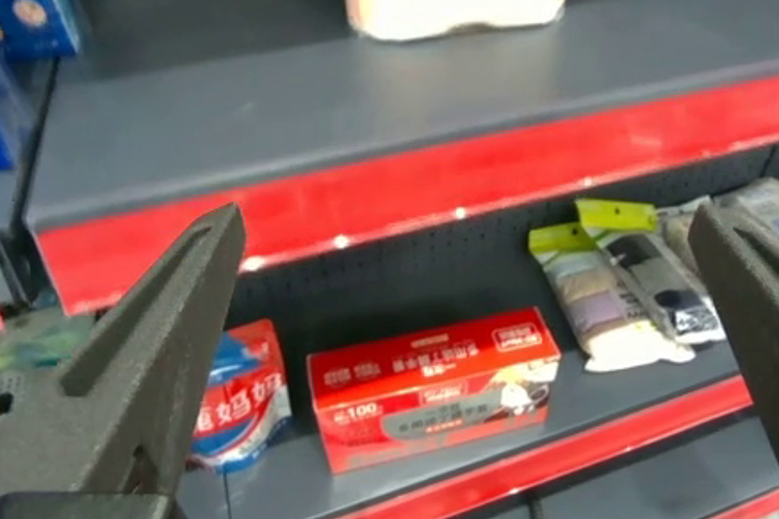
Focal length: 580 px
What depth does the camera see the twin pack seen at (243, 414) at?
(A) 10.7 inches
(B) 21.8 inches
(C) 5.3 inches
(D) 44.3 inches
B
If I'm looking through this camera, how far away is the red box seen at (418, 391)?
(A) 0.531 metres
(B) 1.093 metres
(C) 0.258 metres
A
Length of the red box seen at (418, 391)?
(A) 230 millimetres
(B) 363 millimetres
A
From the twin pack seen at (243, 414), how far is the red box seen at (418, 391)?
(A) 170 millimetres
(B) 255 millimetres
A
